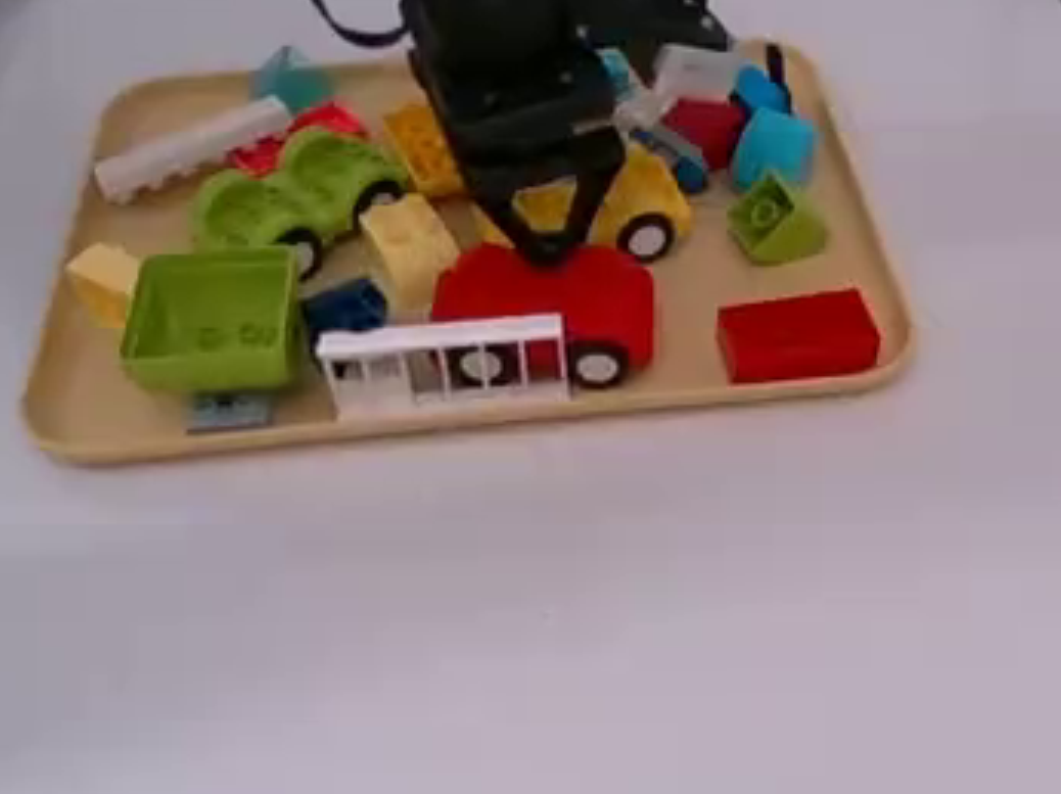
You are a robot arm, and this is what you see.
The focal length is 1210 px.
Query: What gripper opening do I need for the green box at pixel <210, 326>?
Result: Roughly 64 millimeters.
Query: Would a 80 millimeters slot accommodate the red rectangular block at pixel <811, 335> widthwise?
Result: Yes
Query: Figure out the length of the red rectangular block at pixel <811, 335>.
Result: About 66 millimeters, I think.
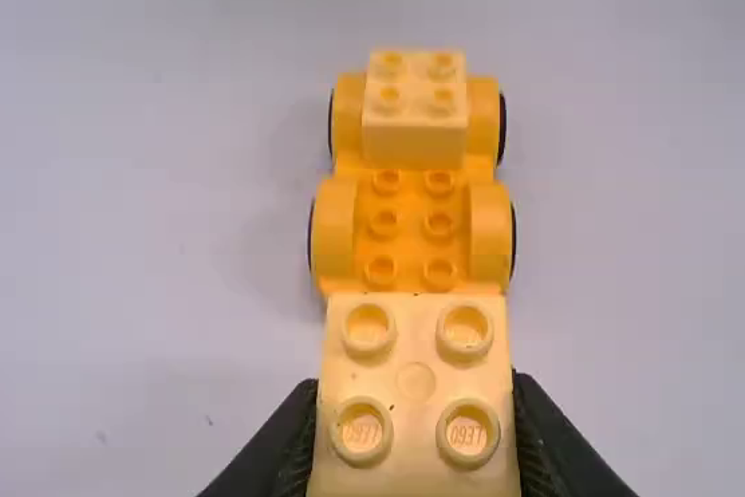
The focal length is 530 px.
Query: What gripper opening do I need for the pale yellow block at pixel <416, 94>?
Result: Roughly 32 millimeters.
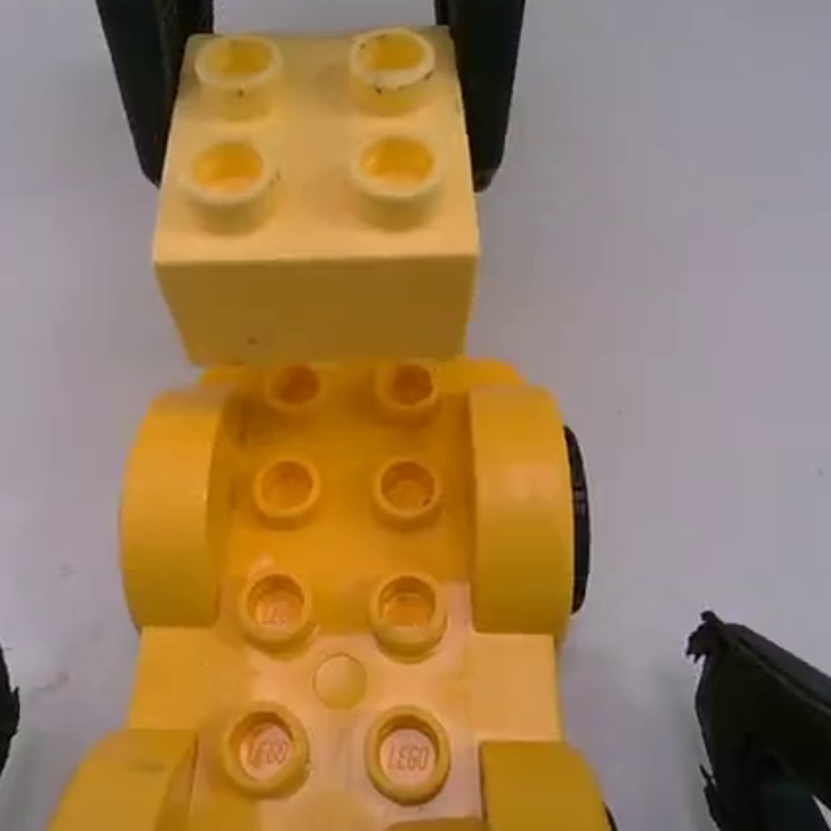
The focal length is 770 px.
Query: What gripper opening do I need for the yellow block at pixel <319, 226>?
Result: Roughly 31 millimeters.
